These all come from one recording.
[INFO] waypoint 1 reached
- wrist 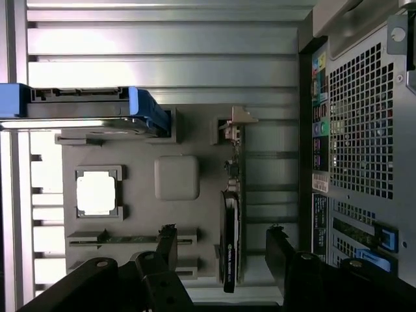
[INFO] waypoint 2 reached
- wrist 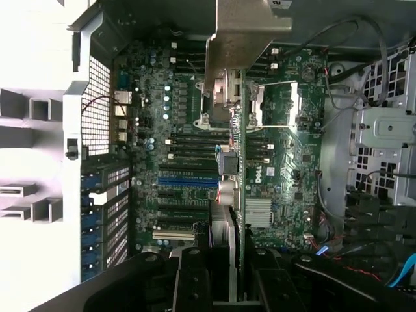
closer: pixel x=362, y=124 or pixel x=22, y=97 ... pixel x=362, y=124
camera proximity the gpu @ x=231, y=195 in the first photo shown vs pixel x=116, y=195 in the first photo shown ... the gpu @ x=231, y=195 in the first photo shown
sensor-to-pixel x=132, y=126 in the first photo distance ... 17.6 cm
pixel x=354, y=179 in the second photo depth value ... 40.2 cm
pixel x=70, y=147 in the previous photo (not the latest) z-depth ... 30.4 cm
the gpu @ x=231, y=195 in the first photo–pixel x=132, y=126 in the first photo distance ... 11.2 cm
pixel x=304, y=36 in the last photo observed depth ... 34.3 cm
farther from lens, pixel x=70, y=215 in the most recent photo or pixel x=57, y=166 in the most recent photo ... pixel x=57, y=166 in the most recent photo
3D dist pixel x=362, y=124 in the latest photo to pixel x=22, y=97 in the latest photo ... 48.3 cm
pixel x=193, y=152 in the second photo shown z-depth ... 38.4 cm
